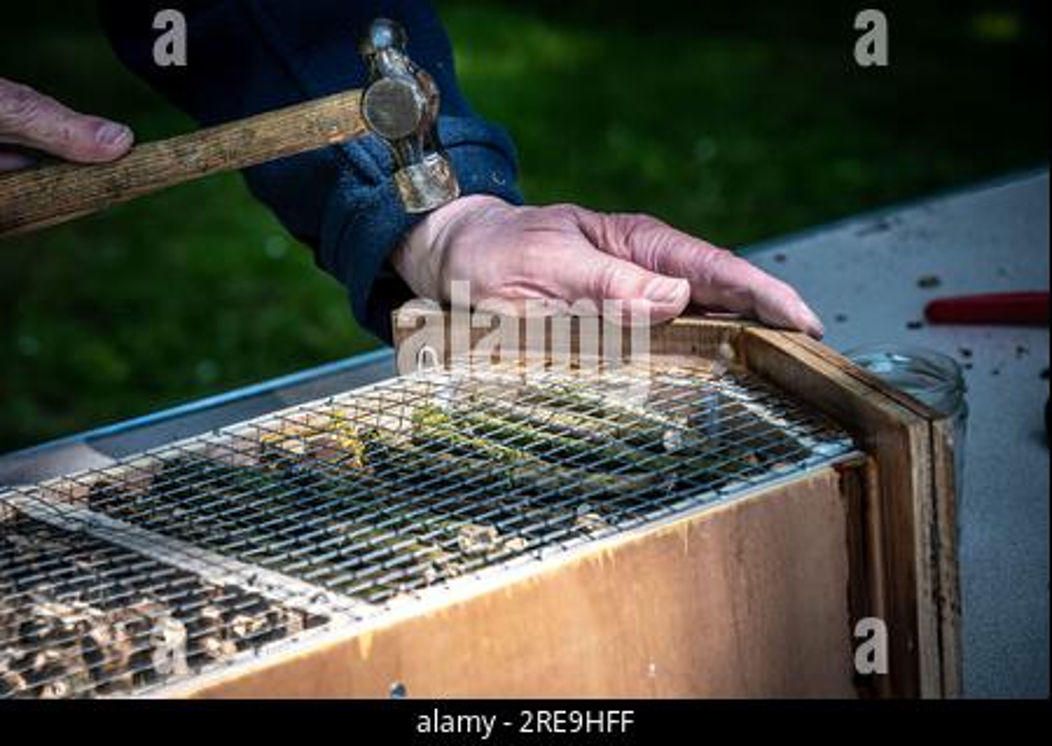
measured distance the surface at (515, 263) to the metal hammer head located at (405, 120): 4 in
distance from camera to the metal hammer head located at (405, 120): 38 in
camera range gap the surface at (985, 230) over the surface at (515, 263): 12 in
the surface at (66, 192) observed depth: 38 in
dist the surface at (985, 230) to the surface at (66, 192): 23 in
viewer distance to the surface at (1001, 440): 43 in
